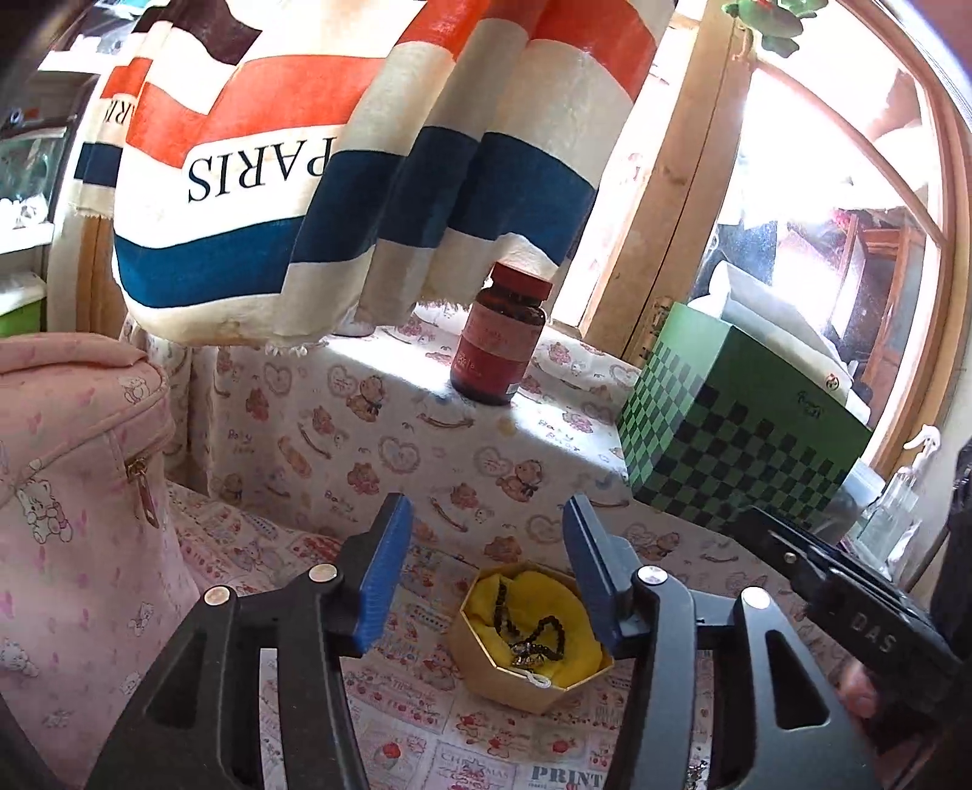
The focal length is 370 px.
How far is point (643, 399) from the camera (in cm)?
29.8
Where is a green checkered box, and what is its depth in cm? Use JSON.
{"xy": [723, 426], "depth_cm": 20.2}
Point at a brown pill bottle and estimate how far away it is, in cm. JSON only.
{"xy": [508, 319], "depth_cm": 25.8}
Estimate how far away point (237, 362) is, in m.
0.290
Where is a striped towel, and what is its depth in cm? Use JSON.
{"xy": [308, 166], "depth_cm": 23.0}
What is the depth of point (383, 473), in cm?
29.6
